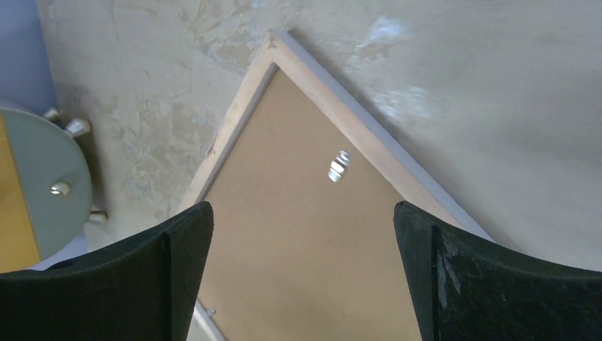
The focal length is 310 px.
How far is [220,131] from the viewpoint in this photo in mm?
296

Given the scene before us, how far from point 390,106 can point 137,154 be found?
13.30 inches

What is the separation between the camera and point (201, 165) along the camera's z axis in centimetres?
32.4

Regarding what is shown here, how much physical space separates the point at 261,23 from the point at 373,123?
0.120 metres

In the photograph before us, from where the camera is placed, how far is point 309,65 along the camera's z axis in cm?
22.0

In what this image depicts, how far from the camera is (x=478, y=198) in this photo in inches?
7.17

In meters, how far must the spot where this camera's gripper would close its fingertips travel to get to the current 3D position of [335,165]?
0.089

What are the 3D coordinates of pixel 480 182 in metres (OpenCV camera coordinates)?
(0.102, 0.004, 0.180)

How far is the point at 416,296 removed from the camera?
0.121 metres

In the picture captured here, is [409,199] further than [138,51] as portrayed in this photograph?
No

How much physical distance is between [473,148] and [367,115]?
6.8 centimetres

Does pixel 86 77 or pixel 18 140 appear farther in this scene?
pixel 86 77

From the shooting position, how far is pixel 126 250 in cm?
8.6

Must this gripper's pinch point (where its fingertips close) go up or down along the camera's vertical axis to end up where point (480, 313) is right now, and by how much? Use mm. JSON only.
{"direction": "down", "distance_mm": 19}

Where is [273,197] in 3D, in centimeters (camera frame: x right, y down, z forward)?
(-3.0, 2.0, 27.7)

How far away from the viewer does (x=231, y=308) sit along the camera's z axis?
14.29 inches

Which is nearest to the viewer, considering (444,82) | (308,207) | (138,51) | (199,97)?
(444,82)

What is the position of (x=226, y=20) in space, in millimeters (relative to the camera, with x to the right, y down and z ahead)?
(-67, -130, 256)

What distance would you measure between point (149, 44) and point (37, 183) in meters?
0.254

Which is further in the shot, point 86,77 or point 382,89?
point 86,77

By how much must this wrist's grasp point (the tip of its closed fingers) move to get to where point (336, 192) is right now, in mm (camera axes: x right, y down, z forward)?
(25, -2, 88)

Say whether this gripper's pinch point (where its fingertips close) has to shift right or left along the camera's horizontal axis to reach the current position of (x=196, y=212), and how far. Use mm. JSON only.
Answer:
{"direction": "left", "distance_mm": 43}

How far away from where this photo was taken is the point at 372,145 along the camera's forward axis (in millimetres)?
208

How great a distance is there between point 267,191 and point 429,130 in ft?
0.494

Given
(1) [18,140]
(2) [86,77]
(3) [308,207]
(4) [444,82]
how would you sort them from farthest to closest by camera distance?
(2) [86,77], (1) [18,140], (3) [308,207], (4) [444,82]

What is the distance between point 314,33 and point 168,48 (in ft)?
0.572

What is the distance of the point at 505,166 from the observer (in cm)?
17.0
